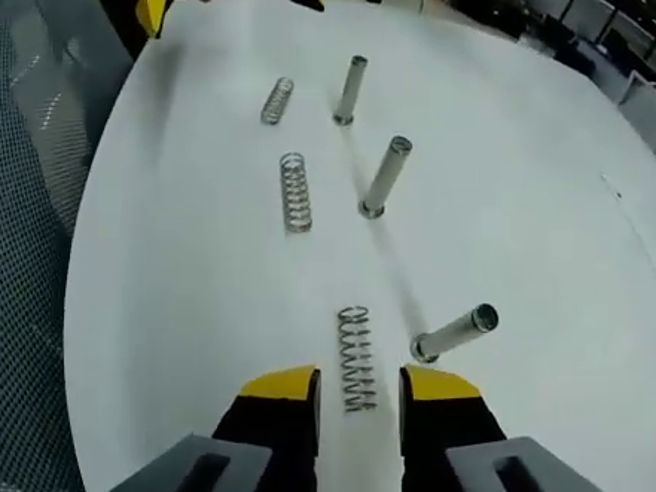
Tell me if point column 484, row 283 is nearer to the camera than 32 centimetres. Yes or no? Yes
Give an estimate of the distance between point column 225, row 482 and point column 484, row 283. 18.1 centimetres
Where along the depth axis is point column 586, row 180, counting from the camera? 28.8 centimetres
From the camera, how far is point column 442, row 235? 19.6 centimetres
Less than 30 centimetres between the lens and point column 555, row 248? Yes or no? Yes
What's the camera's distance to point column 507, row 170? 25.2 centimetres
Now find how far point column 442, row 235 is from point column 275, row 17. 38.6 centimetres
